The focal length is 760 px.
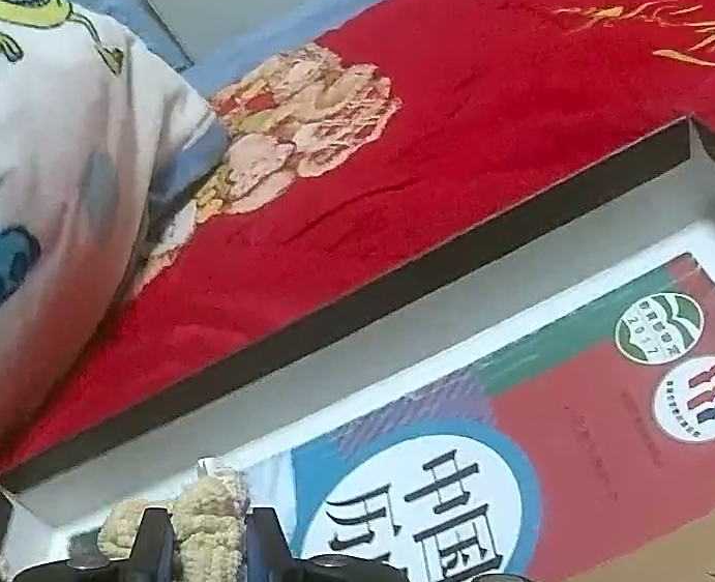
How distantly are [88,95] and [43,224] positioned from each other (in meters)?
0.113

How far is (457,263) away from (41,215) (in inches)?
9.85

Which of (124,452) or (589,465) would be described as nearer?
(589,465)

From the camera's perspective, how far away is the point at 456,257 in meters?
0.274

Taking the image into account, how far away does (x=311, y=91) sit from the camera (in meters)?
0.613

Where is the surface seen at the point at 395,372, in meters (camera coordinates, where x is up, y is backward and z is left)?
(-0.029, -0.282, -0.014)

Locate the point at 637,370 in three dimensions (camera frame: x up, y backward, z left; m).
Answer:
(-0.023, -0.227, -0.088)

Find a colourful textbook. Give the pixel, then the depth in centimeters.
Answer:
(659, 476), 19.6 centimeters

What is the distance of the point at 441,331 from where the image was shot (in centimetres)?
27.8

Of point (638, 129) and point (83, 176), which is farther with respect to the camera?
point (83, 176)

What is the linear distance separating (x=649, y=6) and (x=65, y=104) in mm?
366

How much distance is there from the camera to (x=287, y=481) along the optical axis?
26.9cm

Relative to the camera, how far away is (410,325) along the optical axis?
27.9cm

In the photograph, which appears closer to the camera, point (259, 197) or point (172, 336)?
point (172, 336)

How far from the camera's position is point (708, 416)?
202 mm

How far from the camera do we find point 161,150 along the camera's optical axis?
55.7 centimetres

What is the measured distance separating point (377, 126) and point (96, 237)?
0.617 feet

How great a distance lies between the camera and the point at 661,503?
0.190 meters
